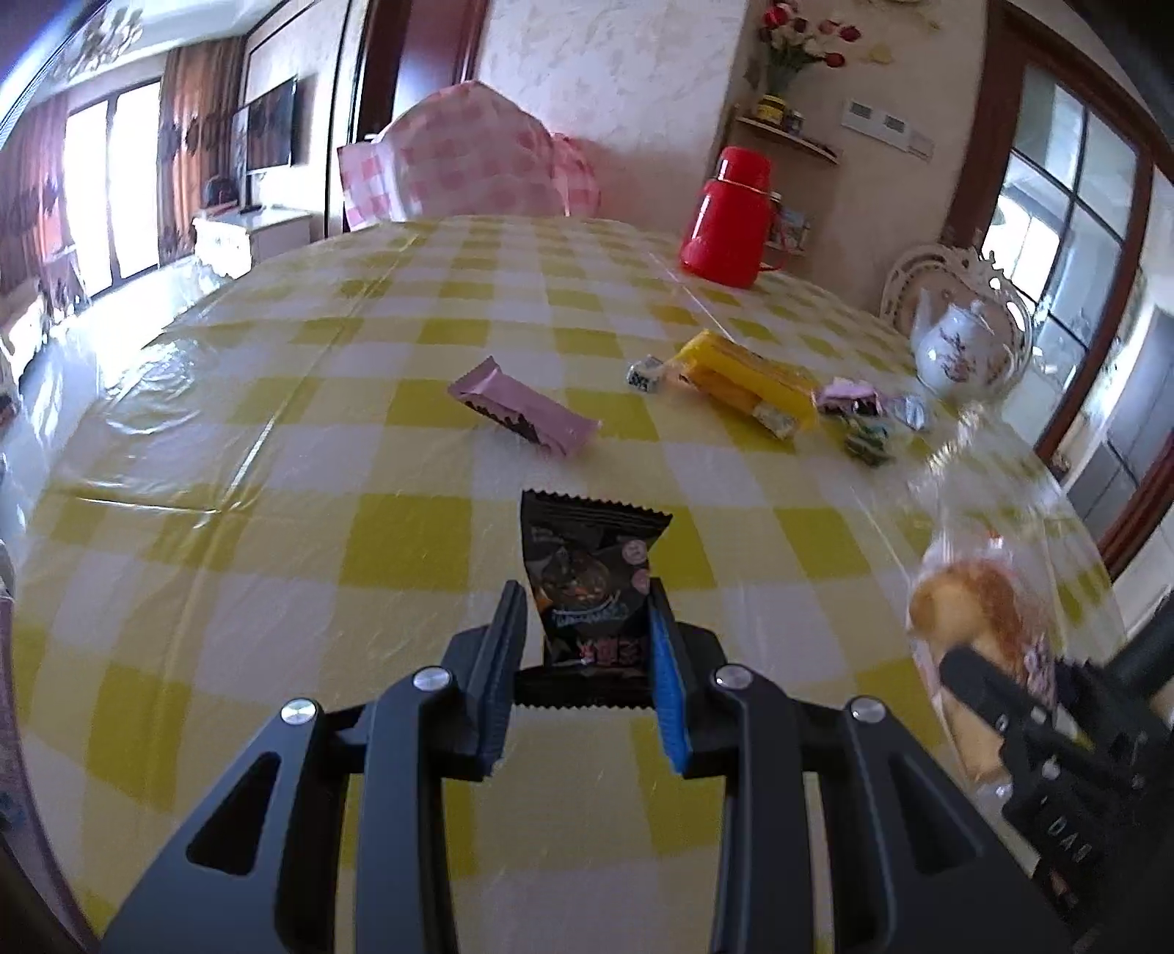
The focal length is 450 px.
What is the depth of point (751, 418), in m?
0.34
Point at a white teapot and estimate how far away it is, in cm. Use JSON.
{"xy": [962, 353], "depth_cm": 47.6}
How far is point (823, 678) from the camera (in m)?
0.17
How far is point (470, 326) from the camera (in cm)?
37.0
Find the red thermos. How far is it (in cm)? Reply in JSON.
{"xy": [727, 217], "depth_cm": 60.0}
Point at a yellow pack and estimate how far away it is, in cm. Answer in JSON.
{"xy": [749, 379], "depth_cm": 31.0}
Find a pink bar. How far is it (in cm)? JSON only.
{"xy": [525, 408], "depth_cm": 24.4}
